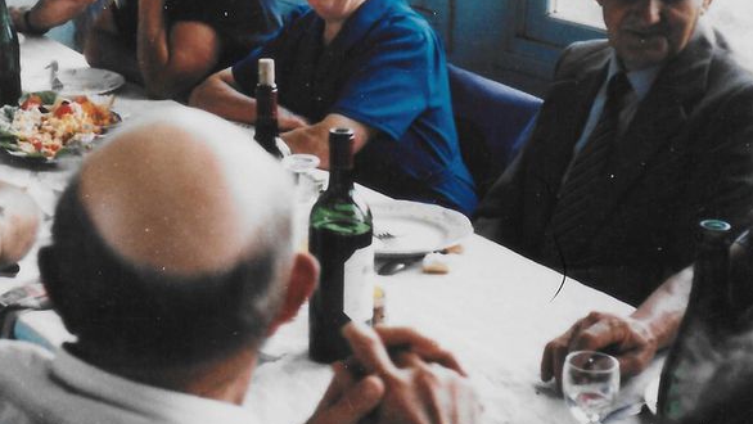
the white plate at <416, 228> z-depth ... 2.36 m
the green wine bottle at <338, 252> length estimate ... 0.28 m
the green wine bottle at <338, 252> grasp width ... 0.07 m
